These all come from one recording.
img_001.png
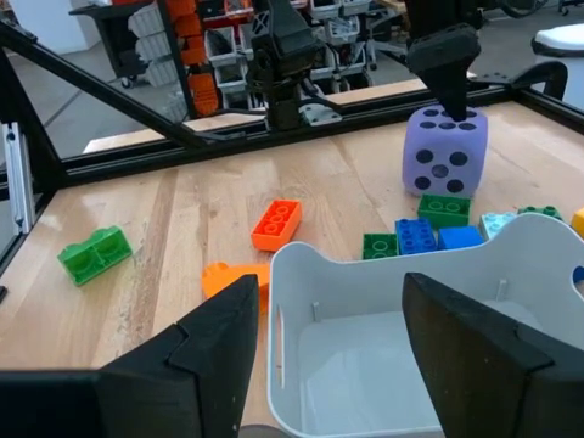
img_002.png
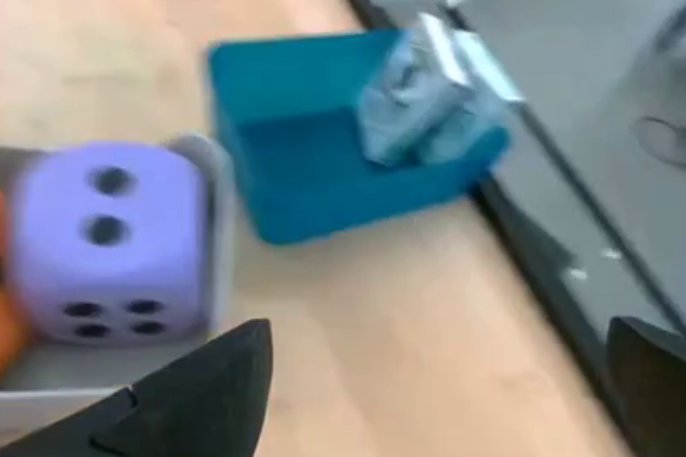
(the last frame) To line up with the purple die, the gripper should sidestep left.
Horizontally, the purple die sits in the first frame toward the right.
